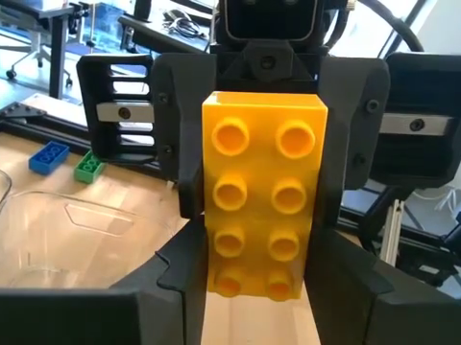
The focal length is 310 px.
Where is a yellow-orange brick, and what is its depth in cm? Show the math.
Location: (257, 264)
Endpoints: (205, 194), (315, 198)
Size in the image = √((315 − 205)² + (198 − 194)²) = 110 px
Physical size ≈ 3.2 cm
Distance from the camera = focal length × physical size / size in the image = 310 × 3.2 / 110 = 9.0 cm
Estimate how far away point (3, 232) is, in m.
0.386
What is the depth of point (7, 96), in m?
2.248
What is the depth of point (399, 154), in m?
0.172
